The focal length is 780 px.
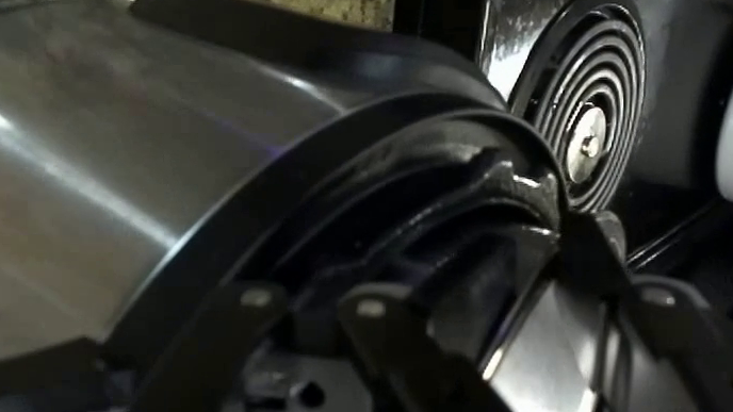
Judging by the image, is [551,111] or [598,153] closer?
[551,111]

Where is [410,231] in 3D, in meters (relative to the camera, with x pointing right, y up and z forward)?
(0.010, -0.006, 0.171)

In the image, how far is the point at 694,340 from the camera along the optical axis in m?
0.12

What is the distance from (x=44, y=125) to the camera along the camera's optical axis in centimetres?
19.2

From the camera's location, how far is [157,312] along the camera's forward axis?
0.14 m

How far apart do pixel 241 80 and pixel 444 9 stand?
0.28 meters

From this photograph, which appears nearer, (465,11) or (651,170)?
(465,11)

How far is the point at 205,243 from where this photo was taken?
148 mm

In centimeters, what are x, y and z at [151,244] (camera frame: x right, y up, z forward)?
(-4.1, -0.7, 15.1)

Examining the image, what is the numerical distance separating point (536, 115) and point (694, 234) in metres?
0.45

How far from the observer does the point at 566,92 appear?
52.8cm

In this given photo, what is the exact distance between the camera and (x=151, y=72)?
201 mm

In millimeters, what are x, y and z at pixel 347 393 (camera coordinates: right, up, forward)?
(-3, -28, 117)

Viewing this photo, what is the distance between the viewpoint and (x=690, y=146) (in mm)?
809

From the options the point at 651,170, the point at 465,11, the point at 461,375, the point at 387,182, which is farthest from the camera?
the point at 651,170

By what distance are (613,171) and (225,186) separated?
1.710 feet

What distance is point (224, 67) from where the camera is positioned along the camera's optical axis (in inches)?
7.92

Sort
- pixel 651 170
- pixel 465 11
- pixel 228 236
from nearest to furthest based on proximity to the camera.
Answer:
pixel 228 236, pixel 465 11, pixel 651 170

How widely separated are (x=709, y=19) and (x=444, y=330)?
68.5 centimetres

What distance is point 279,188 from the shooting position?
158mm

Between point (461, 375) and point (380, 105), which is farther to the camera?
point (380, 105)

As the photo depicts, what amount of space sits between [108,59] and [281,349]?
0.13 m

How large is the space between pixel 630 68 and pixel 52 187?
0.51 metres
